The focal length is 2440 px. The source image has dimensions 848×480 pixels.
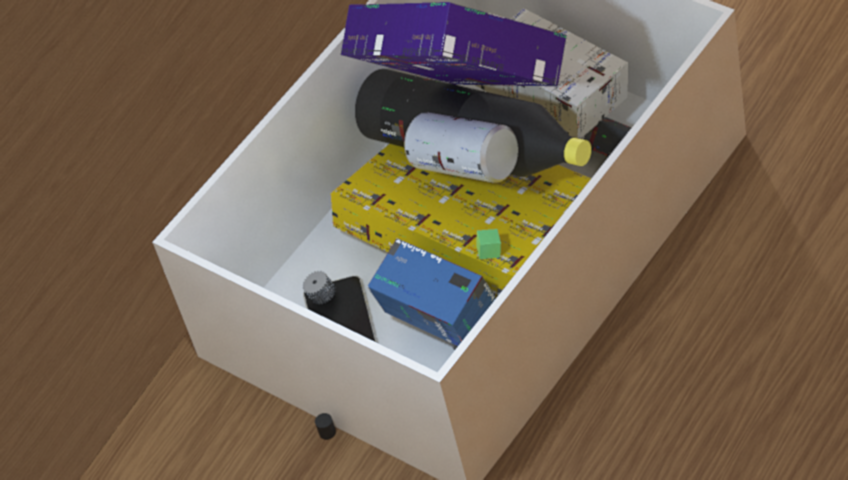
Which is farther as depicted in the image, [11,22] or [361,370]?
[11,22]

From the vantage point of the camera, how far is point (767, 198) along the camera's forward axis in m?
2.93

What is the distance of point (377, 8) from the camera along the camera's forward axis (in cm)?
277.6

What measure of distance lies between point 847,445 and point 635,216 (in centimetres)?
36.0

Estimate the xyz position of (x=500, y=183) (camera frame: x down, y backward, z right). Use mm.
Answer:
(-68, -2920, 91)

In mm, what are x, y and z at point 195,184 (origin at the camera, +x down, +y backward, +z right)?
(-97, -4268, -399)

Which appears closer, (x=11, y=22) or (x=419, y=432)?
(x=419, y=432)

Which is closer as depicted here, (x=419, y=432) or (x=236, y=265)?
(x=419, y=432)

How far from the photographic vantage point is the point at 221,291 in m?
2.73

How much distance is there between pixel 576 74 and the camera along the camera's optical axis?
2.95 meters

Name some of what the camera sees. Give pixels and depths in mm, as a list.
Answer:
- cap (325,426): 2792 mm
- gear (319,287): 2903 mm

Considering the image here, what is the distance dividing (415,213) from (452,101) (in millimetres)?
139

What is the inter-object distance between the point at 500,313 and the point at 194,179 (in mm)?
1734

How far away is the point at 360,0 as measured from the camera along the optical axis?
14.720ft

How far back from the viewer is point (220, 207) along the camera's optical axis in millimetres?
2821

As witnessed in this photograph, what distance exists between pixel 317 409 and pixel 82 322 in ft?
4.51

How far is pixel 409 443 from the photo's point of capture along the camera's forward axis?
8.951 ft

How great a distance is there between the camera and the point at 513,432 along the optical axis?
9.064ft
